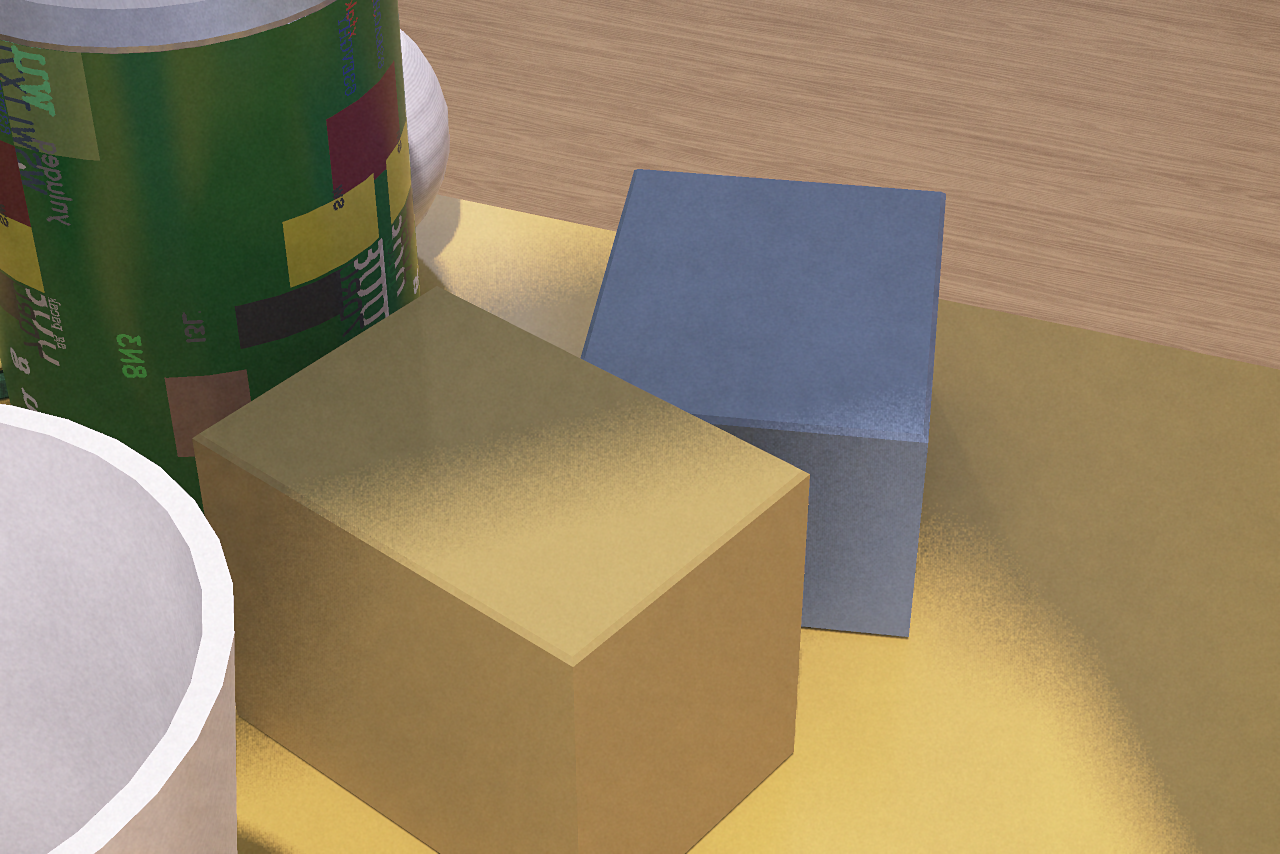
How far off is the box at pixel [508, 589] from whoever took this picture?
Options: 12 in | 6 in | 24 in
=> 12 in
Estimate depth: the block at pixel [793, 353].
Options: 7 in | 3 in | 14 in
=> 14 in
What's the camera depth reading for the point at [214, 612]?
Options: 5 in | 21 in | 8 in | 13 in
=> 8 in
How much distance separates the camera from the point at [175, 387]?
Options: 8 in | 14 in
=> 14 in
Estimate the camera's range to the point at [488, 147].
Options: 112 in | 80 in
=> 80 in
